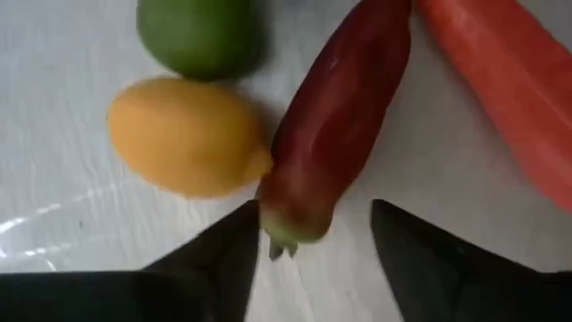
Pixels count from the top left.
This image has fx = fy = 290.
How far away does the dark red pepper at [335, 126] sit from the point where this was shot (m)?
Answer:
0.115 m
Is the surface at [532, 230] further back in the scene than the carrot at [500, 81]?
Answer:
yep
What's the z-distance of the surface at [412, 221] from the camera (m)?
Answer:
0.085 m
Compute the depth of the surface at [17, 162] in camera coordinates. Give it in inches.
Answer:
7.2 in
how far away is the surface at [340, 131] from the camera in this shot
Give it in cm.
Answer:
11.5 cm
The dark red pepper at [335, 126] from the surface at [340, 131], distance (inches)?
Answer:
0.1 in
